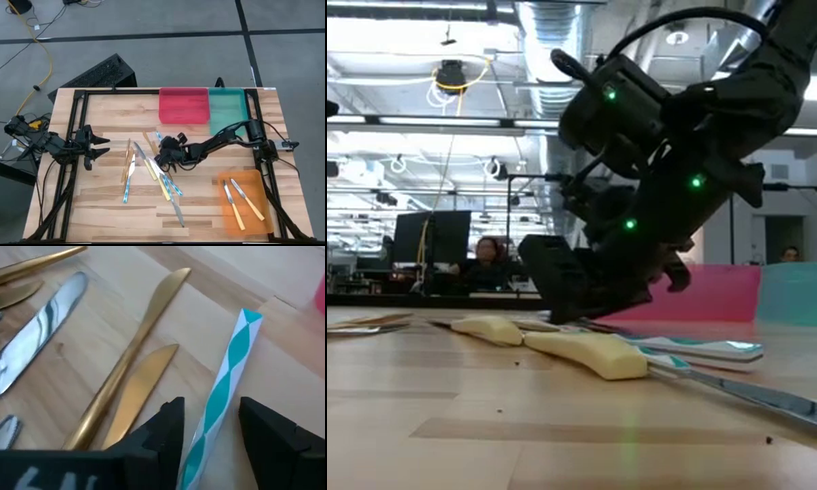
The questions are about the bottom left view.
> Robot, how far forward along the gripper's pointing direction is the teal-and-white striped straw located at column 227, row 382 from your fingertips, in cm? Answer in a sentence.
Measured along the approach axis, the fingertips are short of the teal-and-white striped straw located at column 227, row 382 by 1.3 cm.
